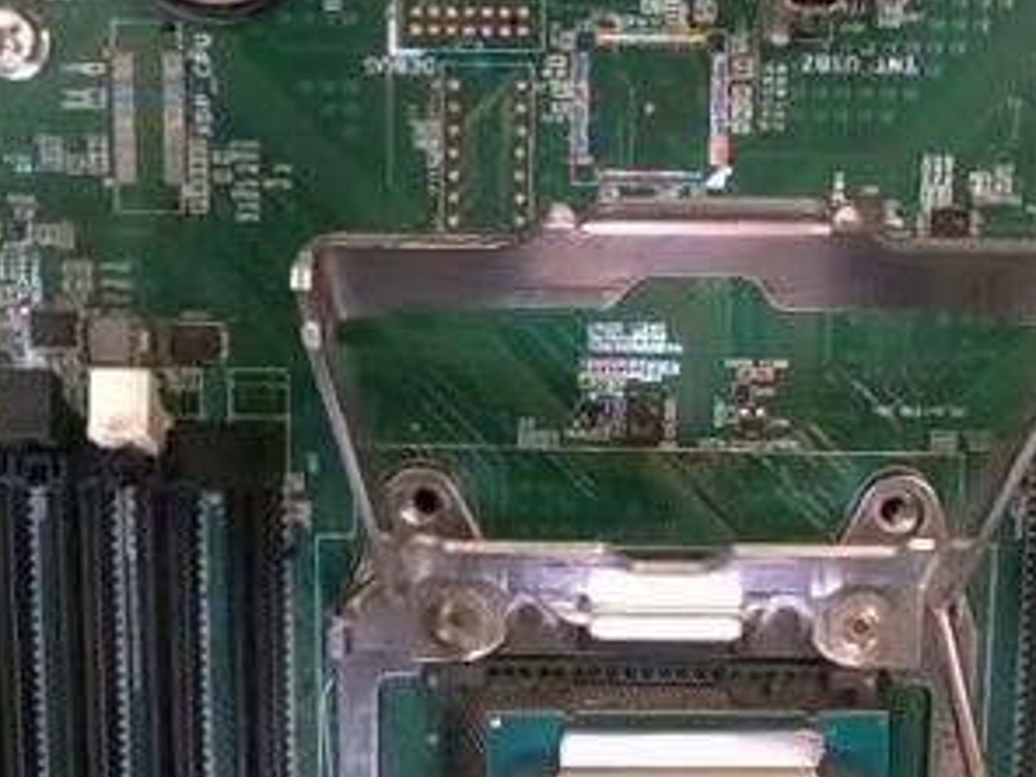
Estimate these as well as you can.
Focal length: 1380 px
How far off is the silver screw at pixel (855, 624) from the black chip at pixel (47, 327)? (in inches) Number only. 3.9
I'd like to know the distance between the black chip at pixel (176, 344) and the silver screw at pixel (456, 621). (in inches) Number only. 1.8
